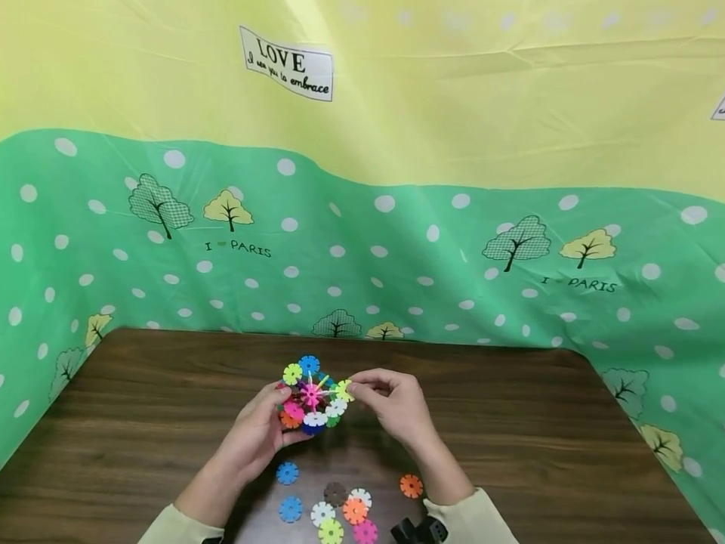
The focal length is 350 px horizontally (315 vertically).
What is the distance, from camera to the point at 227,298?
0.668m

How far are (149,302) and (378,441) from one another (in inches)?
20.33

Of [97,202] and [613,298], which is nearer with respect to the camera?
[97,202]

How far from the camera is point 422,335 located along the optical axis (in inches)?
29.56

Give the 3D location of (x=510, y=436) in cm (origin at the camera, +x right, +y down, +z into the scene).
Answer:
(23.4, 28.9, 57.9)

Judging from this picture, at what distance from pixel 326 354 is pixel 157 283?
358 mm

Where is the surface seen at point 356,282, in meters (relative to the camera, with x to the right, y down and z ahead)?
(-0.011, 0.021, 0.646)

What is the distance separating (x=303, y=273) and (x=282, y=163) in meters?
0.224

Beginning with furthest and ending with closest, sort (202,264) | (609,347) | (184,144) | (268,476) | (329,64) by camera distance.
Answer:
(609,347) → (202,264) → (268,476) → (184,144) → (329,64)

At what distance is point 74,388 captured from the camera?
1.910ft

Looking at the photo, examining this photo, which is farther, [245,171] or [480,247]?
[480,247]

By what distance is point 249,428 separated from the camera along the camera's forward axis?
41.9 cm

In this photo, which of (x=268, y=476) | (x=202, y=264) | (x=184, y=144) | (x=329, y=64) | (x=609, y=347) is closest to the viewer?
(x=329, y=64)

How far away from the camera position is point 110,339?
685mm

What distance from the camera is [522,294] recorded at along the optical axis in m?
0.677

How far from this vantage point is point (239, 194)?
0.506 meters

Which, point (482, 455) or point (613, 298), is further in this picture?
point (613, 298)

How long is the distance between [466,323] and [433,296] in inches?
4.27

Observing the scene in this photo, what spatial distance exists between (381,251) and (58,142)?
475 mm

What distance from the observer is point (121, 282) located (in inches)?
24.89

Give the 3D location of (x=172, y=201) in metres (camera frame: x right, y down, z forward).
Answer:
(-0.280, -0.115, 0.496)

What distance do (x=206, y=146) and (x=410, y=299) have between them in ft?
1.376

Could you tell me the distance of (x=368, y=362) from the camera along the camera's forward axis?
676 mm
